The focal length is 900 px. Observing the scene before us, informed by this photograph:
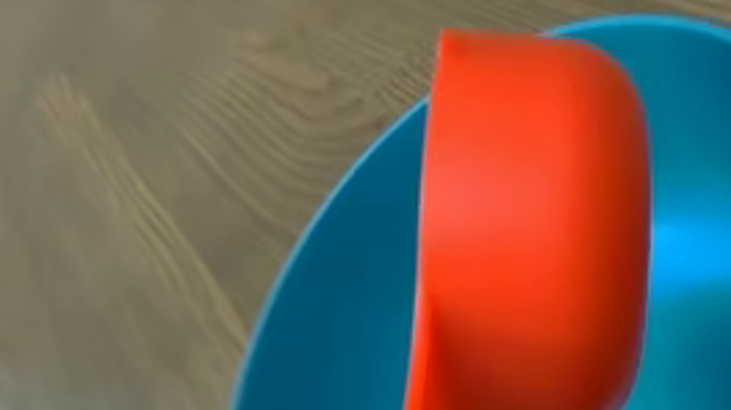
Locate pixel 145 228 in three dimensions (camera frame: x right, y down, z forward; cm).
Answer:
(-13.5, 1.5, 57.1)

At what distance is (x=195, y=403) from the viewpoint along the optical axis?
1.446 feet

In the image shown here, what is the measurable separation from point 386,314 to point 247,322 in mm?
197

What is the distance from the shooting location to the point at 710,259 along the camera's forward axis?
0.715 ft

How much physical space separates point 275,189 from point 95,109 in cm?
30.9

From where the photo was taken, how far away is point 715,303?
21.5cm

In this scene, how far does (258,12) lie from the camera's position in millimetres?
598

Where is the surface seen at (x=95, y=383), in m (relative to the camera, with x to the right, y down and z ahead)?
(-0.153, 0.103, 0.523)

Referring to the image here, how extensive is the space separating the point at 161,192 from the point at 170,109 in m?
0.079

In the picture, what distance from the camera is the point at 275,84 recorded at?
21.09 inches

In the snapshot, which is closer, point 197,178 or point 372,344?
point 372,344

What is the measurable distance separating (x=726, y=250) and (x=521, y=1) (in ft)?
0.709

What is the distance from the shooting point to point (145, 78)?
0.688 metres

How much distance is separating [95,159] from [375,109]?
0.310 metres

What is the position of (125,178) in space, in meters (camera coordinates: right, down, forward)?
(-0.161, -0.017, 0.627)

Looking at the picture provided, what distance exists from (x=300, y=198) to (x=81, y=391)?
18.9 cm

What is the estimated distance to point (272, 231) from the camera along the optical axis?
1.517 ft

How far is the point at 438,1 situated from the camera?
0.451 metres

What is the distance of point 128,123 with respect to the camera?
0.672m
